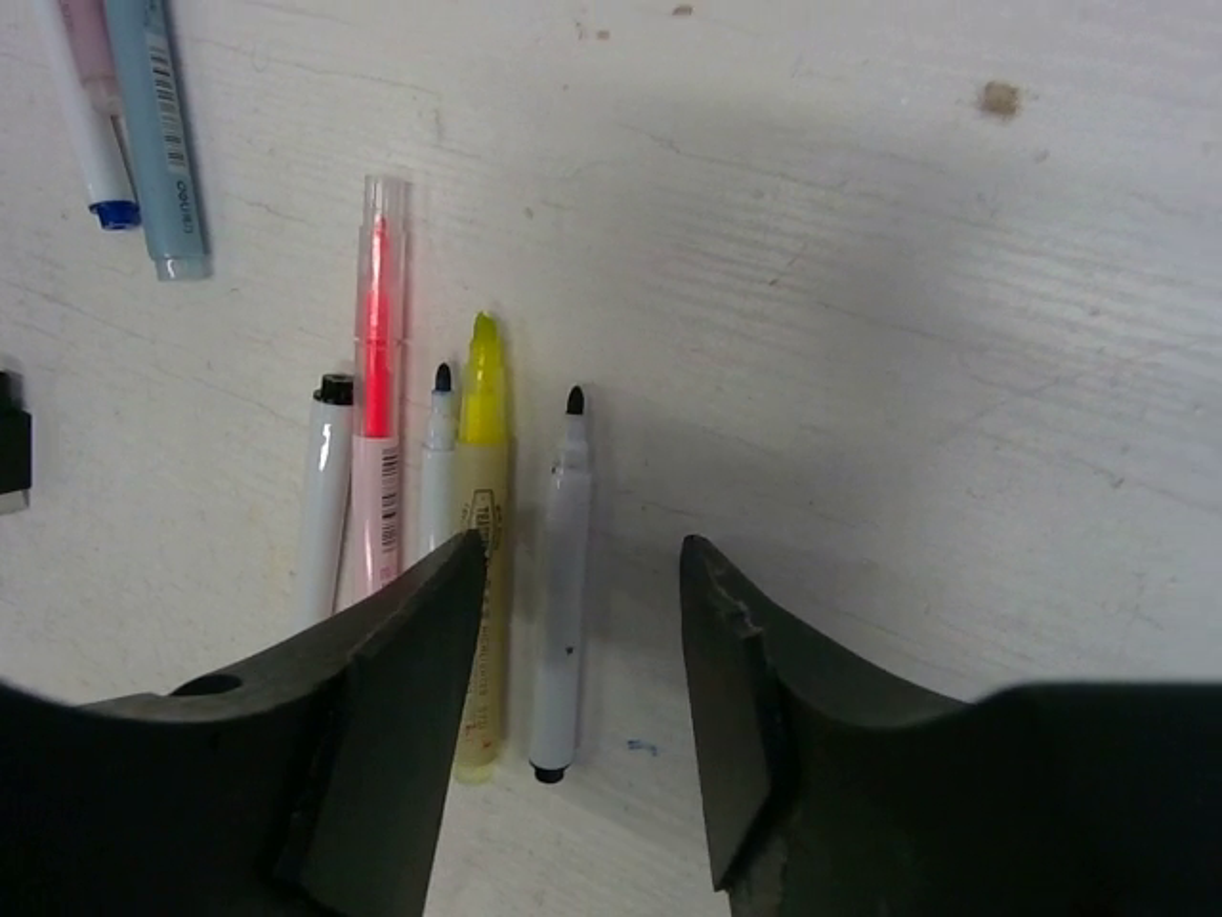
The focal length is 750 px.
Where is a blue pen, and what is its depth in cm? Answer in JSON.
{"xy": [138, 46], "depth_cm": 16.0}
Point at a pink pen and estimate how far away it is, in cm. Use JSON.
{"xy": [388, 195], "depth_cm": 15.5}
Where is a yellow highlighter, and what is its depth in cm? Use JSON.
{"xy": [482, 459], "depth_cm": 15.5}
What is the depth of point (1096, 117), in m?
0.115
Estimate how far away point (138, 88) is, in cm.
16.1
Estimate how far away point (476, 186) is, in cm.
15.1
